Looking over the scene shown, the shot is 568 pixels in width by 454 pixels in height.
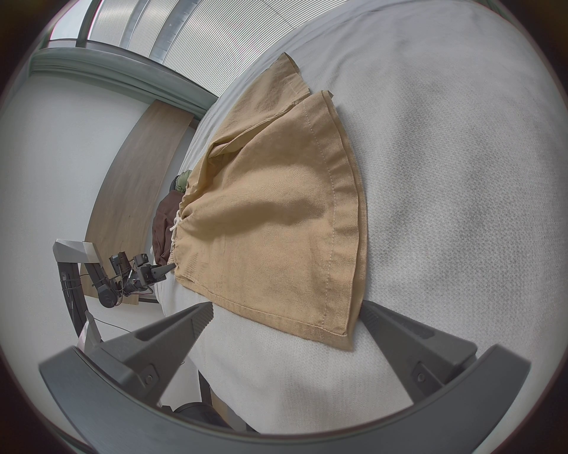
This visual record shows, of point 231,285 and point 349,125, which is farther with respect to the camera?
point 231,285

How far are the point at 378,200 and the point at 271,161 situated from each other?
0.359ft

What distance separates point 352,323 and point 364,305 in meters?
0.01

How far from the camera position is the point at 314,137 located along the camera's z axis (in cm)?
11.2

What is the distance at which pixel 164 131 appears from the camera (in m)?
0.87

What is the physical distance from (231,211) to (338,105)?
169 millimetres

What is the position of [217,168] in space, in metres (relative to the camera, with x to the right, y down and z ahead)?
(-0.114, -0.101, 0.244)

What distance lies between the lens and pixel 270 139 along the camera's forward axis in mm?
143

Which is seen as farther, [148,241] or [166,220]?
[148,241]

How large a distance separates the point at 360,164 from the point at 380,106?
2.40 inches

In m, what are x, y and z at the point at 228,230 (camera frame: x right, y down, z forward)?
(-0.075, 0.004, 0.203)

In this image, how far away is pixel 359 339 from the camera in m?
0.07

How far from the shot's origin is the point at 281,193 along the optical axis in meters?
0.14

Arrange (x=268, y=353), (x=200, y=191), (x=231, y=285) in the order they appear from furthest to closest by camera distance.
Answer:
1. (x=200, y=191)
2. (x=231, y=285)
3. (x=268, y=353)

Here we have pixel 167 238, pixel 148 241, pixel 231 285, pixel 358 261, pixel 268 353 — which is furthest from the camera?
pixel 148 241

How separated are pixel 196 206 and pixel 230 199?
0.297 feet

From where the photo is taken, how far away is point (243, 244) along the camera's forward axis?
0.18m

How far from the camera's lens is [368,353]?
0.07 meters

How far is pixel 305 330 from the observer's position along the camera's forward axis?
0.10 meters

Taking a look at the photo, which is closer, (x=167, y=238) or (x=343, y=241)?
(x=343, y=241)

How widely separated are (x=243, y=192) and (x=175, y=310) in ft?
1.34

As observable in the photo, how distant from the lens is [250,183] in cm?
16.6

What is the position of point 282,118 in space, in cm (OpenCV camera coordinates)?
(-0.1, -10.5, 12.9)
